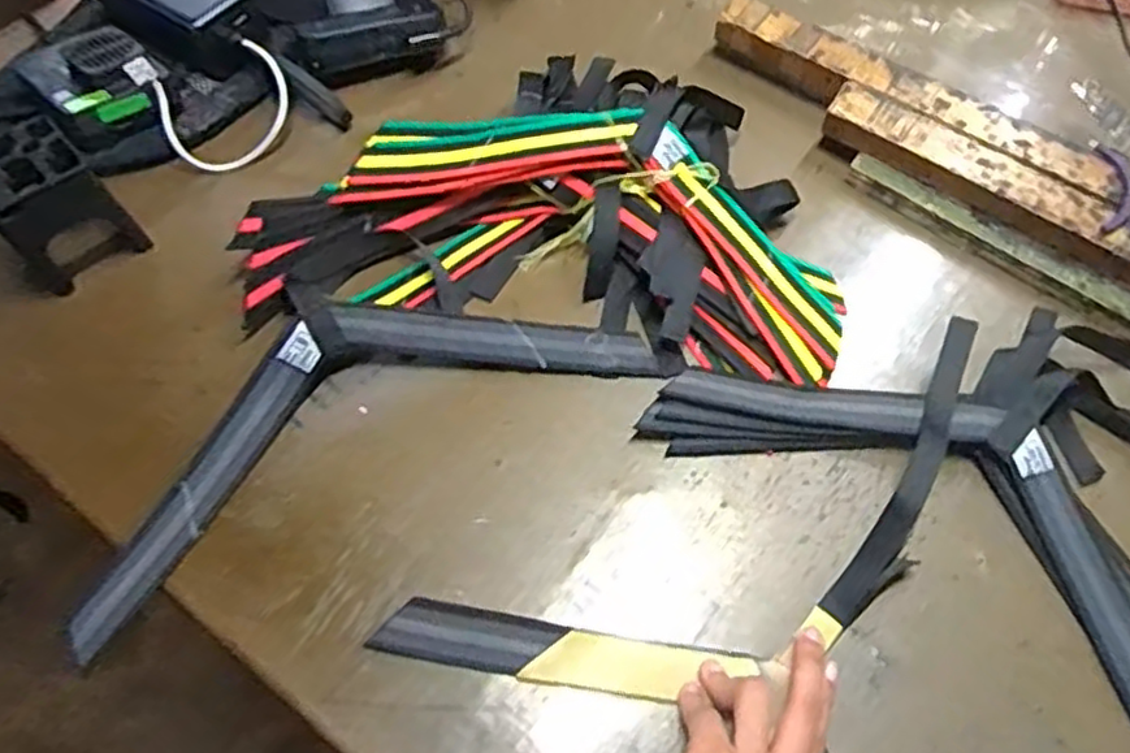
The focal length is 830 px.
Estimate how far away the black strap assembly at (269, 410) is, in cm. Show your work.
Edge pixels: (71, 652), (675, 356)
Real size ≈ 39.1 cm
Apparent size = √((675 - 71)² + (652 - 356)²) = 673 px
Depth = focal length × real size / apparent size = 830 × 39.1 / 673 = 48.2 cm
